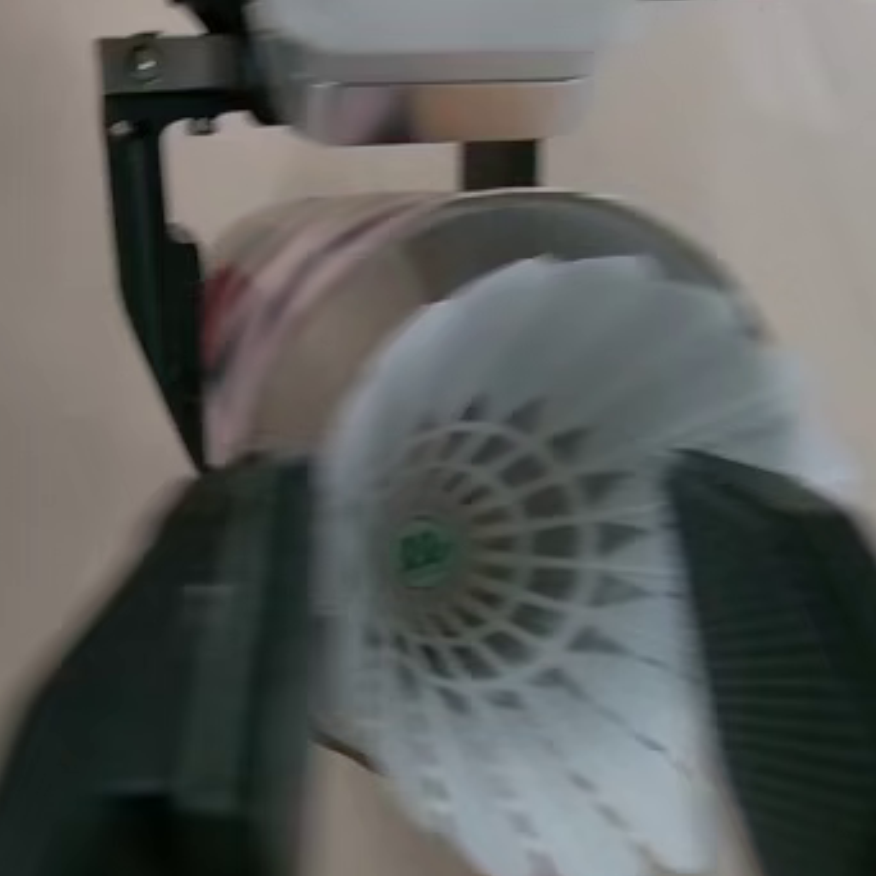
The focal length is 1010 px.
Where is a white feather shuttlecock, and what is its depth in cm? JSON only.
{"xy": [559, 408], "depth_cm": 12.0}
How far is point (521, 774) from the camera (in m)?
0.108
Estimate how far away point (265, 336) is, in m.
0.121
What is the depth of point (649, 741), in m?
0.111
